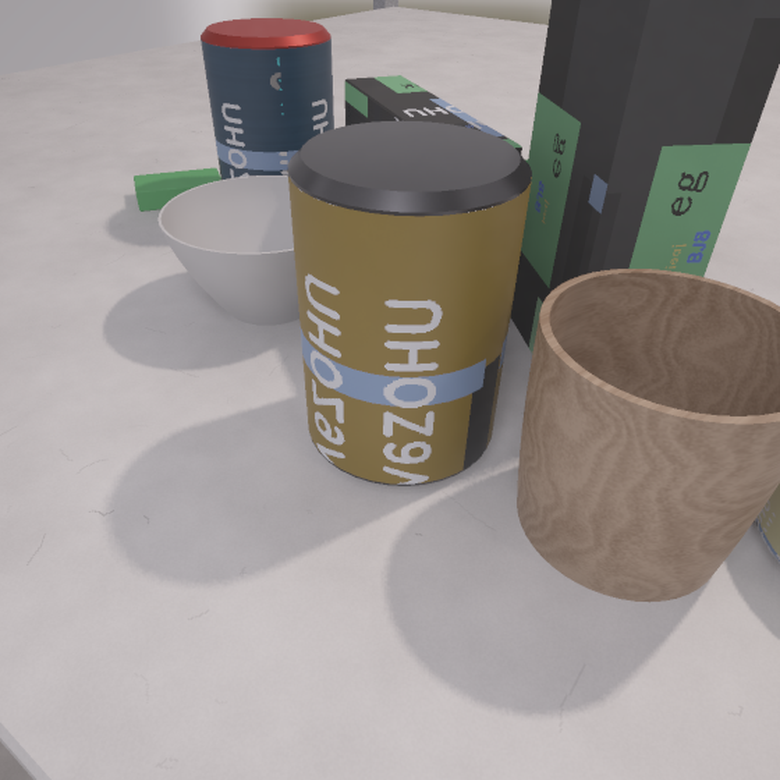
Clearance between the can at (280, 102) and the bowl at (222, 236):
3.6 cm
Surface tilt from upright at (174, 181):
89 degrees
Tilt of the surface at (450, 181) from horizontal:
0 degrees
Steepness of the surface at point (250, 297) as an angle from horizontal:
62 degrees
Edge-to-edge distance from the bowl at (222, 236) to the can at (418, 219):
3.4 cm
